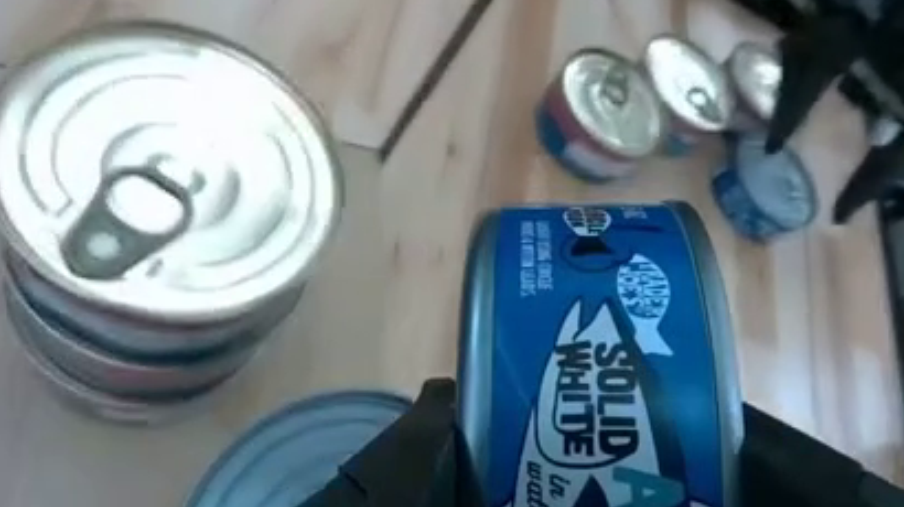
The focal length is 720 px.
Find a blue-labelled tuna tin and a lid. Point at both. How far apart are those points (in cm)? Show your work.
Blue-labelled tuna tin: pixel (761, 188), depth ≈ 54.6 cm
Lid: pixel (159, 164), depth ≈ 17.7 cm
Offset in the image plane ≈ 28.6 cm
Depth offset = 54.6 - 17.7 = 36.9 cm
Straight-line distance = √(offset in the image plane² + depth offset²) = √(28.6² + 36.9²) = 46.7 cm
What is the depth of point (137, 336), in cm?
18.4
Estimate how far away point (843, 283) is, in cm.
60.8
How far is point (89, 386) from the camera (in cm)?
23.6
